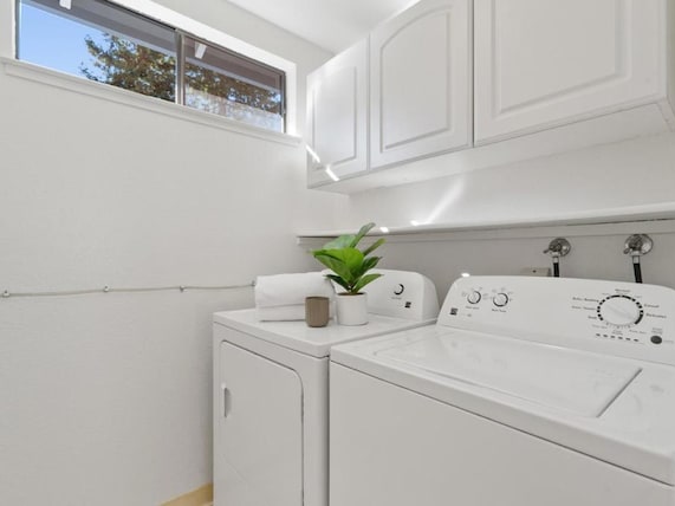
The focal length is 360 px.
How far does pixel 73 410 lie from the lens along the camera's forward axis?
1382 mm

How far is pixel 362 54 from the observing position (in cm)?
164

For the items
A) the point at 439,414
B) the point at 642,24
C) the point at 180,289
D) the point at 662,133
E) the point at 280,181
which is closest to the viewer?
the point at 439,414

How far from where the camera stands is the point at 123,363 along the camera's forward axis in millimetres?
1505

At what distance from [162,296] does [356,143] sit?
45.5 inches

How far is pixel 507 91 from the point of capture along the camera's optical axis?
117 centimetres

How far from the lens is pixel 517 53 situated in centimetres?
114

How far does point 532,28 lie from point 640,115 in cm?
39

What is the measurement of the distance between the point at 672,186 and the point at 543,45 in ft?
2.00

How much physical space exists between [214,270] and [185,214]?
1.02 feet

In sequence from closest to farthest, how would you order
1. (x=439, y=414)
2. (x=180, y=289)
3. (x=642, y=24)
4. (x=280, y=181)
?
(x=439, y=414)
(x=642, y=24)
(x=180, y=289)
(x=280, y=181)

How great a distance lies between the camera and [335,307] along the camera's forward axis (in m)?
1.44

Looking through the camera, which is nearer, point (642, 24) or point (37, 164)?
point (642, 24)

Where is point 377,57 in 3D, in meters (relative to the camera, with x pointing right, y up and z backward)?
(0.17, 0.86, -1.57)

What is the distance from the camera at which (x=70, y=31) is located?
4.90 ft

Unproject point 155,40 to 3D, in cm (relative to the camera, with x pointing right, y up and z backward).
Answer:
(-90, 105, -172)

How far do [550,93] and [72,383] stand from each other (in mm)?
1990

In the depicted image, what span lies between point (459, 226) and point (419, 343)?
1.84 ft

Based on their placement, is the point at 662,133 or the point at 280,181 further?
the point at 280,181

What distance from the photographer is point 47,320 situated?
1.33 meters

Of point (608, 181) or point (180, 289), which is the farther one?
point (180, 289)

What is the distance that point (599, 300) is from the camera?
104 centimetres

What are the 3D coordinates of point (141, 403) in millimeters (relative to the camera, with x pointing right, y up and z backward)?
(-880, -674, -1550)
